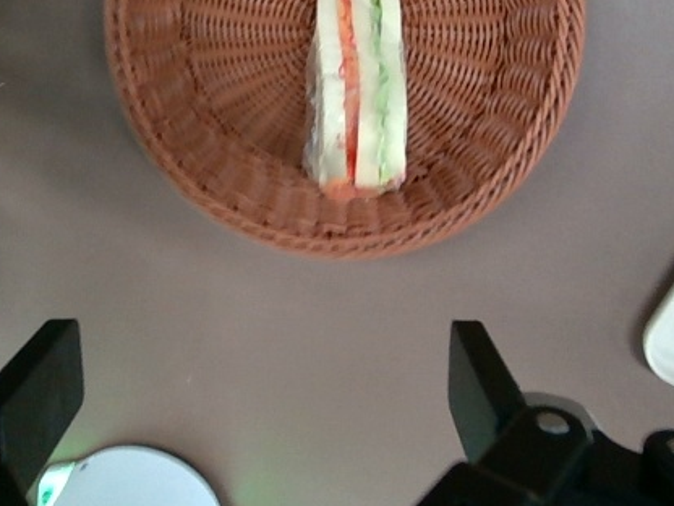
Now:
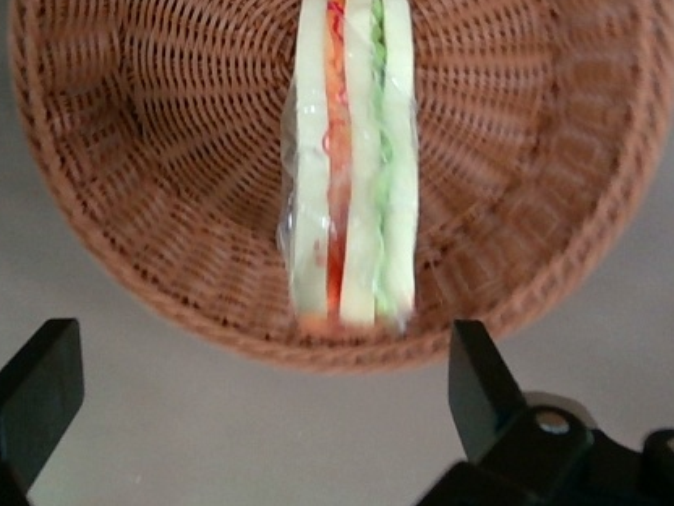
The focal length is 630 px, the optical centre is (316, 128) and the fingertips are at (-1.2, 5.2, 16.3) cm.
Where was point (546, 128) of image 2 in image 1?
[501, 70]
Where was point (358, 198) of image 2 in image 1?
[365, 106]
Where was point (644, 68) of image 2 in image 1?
[562, 16]
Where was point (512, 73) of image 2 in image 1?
[474, 29]
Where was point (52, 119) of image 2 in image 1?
[135, 71]
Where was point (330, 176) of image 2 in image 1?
[345, 93]
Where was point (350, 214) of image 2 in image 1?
[360, 116]
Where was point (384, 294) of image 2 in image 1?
[385, 166]
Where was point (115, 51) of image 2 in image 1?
[178, 22]
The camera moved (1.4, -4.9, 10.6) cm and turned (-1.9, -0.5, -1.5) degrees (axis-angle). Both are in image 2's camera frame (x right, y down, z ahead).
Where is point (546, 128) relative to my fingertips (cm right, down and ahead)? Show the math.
In image 1: (501, 70)
Lens distortion: small
With the camera's turn undone = (501, 70) rotated by (1.9, 0.5, 1.5) degrees = (509, 54)
Shift in y = 54 - 128 = -74 px
Pixels from centre = 54 - 128 = -74 px
Depth = (focal length * move down - pixels from centre * move ahead) / shift = (630 * (-4.9) - (-74) * 10.6) / (-74) = (-3087 - (-784.4)) / (-74) = -2302.6 / (-74) = 31.1 cm
Right of the camera = (x - centre x) * depth / focal length = (546 - 316) * 31.1 / 630 = 11.4 cm
Down from the camera = (y - centre y) * depth / focal length = (128 - 128) * 31.1 / 630 = 0.0 cm
From the fingertips = (right, down, depth) - fingertips = (11.4, 0.0, 31.1) - (-1.2, 5.2, 16.3) = (12.6, -5.2, 14.8) cm
Would the fingertips close on that exact spot? no
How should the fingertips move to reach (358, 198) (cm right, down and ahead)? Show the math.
In image 1: (365, 106)
Lens distortion: small
With the camera's turn undone = (365, 106) rotated by (1.9, 0.5, 1.5) degrees = (371, 86)
Shift in y = 86 - 198 = -112 px
Pixels from centre = 86 - 128 = -42 px
Depth = (focal length * move down - pixels from centre * move ahead) / shift = (630 * (-4.9) - (-42) * 10.6) / (-112) = (-3087 - (-445.2)) / (-112) = -2641.8 / (-112) = 23.6 cm
Right of the camera = (x - centre x) * depth / focal length = (358 - 316) * 23.6 / 630 = 1.6 cm
Down from the camera = (y - centre y) * depth / focal length = (198 - 128) * 23.6 / 630 = 2.6 cm
From the fingertips = (right, down, depth) - fingertips = (1.6, 2.6, 23.6) - (-1.2, 5.2, 16.3) = (2.8, -2.6, 7.3) cm
Would the fingertips close on that exact spot? no
